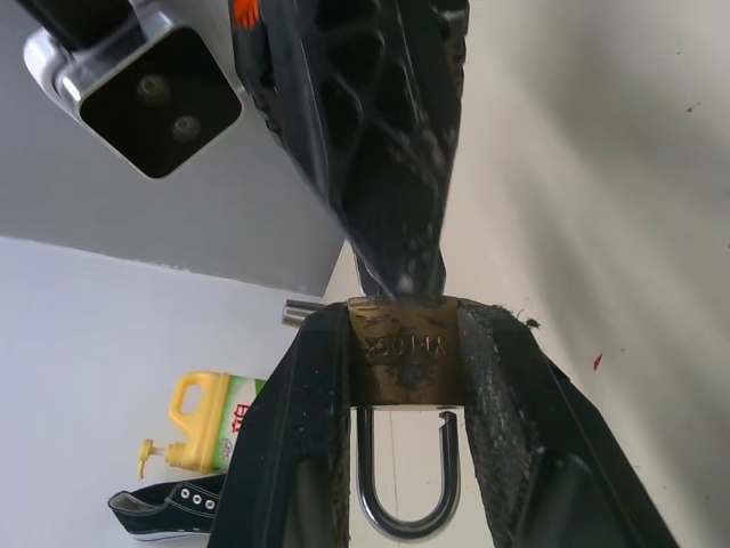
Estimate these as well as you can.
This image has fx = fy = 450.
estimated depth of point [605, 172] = 180mm
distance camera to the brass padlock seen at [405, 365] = 87mm
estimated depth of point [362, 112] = 74mm
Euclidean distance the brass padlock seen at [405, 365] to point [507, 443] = 26mm
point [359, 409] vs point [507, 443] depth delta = 31mm
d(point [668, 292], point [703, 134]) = 51mm
